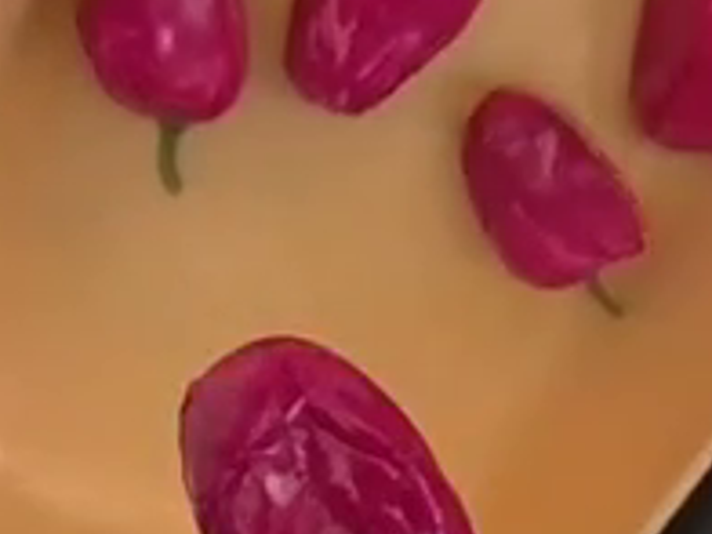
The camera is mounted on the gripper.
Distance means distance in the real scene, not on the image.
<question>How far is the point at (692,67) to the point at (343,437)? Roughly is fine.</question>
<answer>5 in</answer>
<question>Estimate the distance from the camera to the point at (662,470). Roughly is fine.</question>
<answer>8 in</answer>
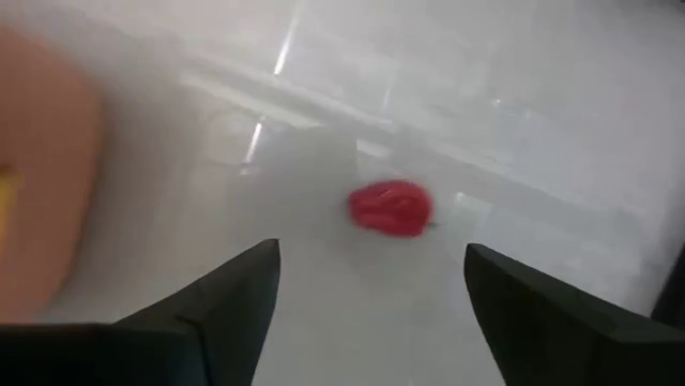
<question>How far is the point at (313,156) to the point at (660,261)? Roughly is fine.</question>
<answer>7 in</answer>
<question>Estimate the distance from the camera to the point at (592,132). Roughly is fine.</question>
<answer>7 in</answer>
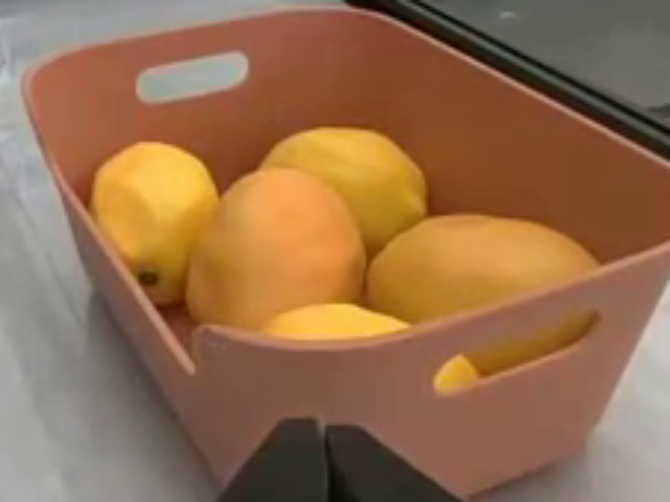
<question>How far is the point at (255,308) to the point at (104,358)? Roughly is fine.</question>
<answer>3 in</answer>
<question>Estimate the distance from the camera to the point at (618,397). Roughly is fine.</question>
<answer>12 in</answer>
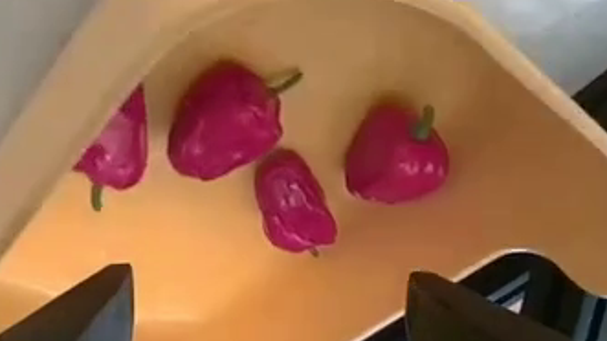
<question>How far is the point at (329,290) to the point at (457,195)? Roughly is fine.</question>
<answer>2 in</answer>
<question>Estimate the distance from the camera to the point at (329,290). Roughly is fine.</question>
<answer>9 in</answer>
